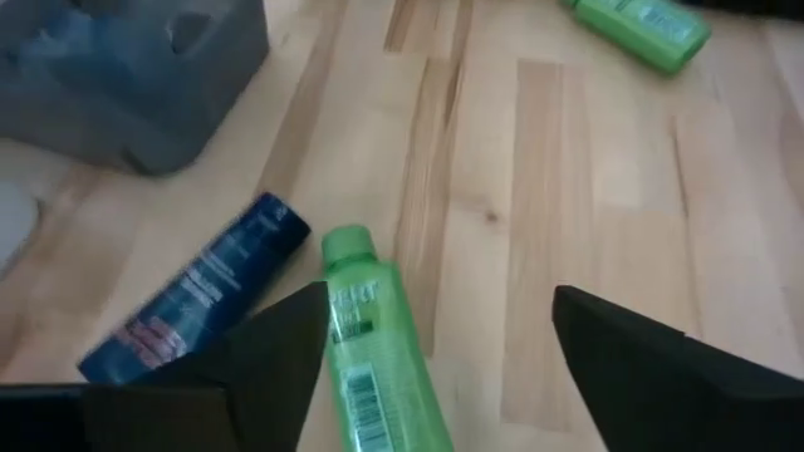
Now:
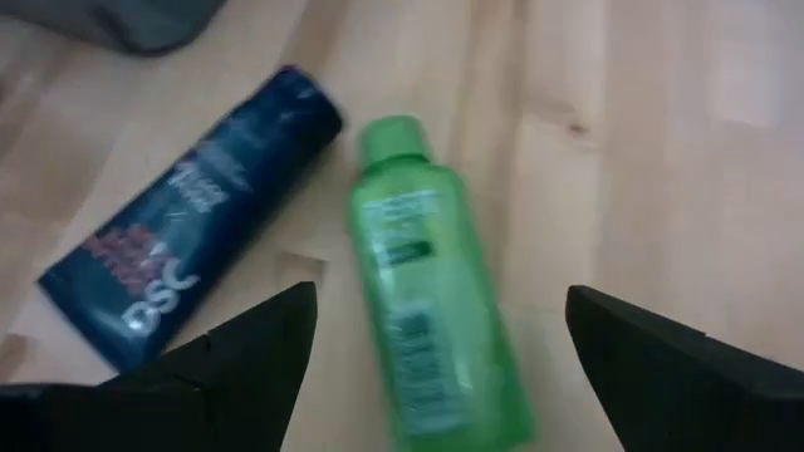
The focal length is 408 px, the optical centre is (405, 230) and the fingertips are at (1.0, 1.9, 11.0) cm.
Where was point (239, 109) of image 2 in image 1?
[232, 229]
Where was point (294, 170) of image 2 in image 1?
[273, 269]
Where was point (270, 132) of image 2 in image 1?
[254, 245]
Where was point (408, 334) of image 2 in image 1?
[357, 391]
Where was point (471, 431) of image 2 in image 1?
out of view
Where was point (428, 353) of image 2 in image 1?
[372, 403]
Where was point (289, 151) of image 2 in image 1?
[267, 258]
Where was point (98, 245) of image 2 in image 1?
[128, 336]
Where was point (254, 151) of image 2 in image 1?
[242, 260]
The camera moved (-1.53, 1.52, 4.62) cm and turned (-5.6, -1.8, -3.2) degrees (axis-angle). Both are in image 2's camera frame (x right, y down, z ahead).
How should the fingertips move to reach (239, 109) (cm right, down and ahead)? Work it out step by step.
In image 1: (232, 229)
Lens distortion: small
With the camera's turn undone = (232, 229) rotated by (5.6, 1.8, 3.2) degrees = (247, 180)
Disparity in y = 180 - 109 = 71 px
Pixels from centre = 180 - 230 = -50 px
Depth = (focal length * move down - pixels from centre * move ahead) / disparity = (408 * 1.52 - (-50) * 4.62) / 71 = (620.16 - (-231)) / 71 = 851.16 / 71 = 12.0 cm
Right of the camera = (x - centre x) * depth / focal length = (239 - 405) * 12.0 / 408 = -4.9 cm
Down from the camera = (y - centre y) * depth / focal length = (109 - 230) * 12.0 / 408 = -3.6 cm
From the fingertips = (right, down, depth) - fingertips = (-4.9, -3.6, 12.0) - (1.0, 1.9, 11.0) = (-5.9, -5.5, 1.0) cm
Between the fingers? no
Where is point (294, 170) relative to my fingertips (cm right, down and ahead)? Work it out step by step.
In image 1: (273, 269)
Lens distortion: small
With the camera's turn undone = (273, 269) rotated by (5.6, 1.8, 3.2) degrees = (287, 222)
Disparity in y = 222 - 170 = 52 px
Pixels from centre = 222 - 230 = -8 px
Depth = (focal length * move down - pixels from centre * move ahead) / disparity = (408 * 1.52 - (-8) * 4.62) / 52 = (620.16 - (-36.96)) / 52 = 657.12 / 52 = 12.6 cm
Right of the camera = (x - centre x) * depth / focal length = (294 - 405) * 12.6 / 408 = -3.4 cm
Down from the camera = (y - centre y) * depth / focal length = (170 - 230) * 12.6 / 408 = -1.9 cm
From the fingertips = (right, down, depth) - fingertips = (-3.4, -1.9, 12.6) - (1.0, 1.9, 11.0) = (-4.4, -3.8, 1.6) cm
Between the fingers? no
